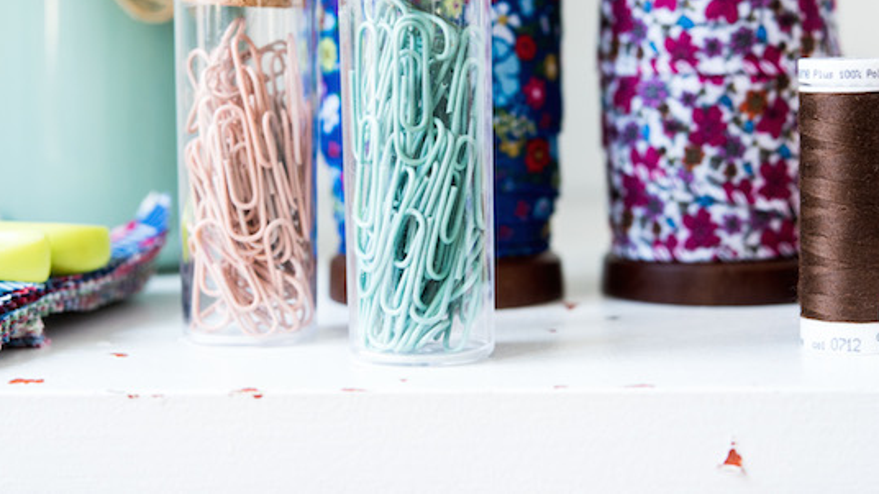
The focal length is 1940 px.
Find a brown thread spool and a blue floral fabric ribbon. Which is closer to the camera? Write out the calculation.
Brown thread spool: at (848, 201), depth: about 40.6 cm
Blue floral fabric ribbon: at (509, 71), depth: about 47.1 cm
Comparison: 40.6 < 47.1
Closer to the camera: brown thread spool
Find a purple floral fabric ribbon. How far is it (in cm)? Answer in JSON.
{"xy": [710, 68], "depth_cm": 46.2}
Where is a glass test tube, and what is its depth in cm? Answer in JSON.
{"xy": [419, 123], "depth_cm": 40.7}
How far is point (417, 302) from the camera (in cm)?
40.9
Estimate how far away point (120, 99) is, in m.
0.52
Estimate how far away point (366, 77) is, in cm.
41.1
